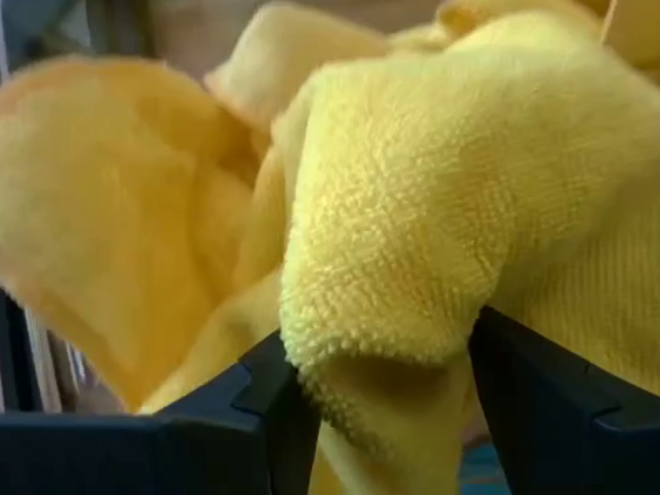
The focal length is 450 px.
**Question:** Taking the yellow towel at 473,235 as the reference, how far behind it is the surface at 76,316 in depth? Use a full sentence.
**Answer:** The difference in camera distance, the surface at 76,316 minus the yellow towel at 473,235, is 3 cm.

**Question:** Of the surface at 279,333 and the surface at 211,112, is the latter farther from the camera?
**Answer:** Yes.

**Question:** How far off is the surface at 343,329 from whoever took this picture? Use a full sentence.
**Answer:** From where the picture was taken, the surface at 343,329 is about 8 cm away.

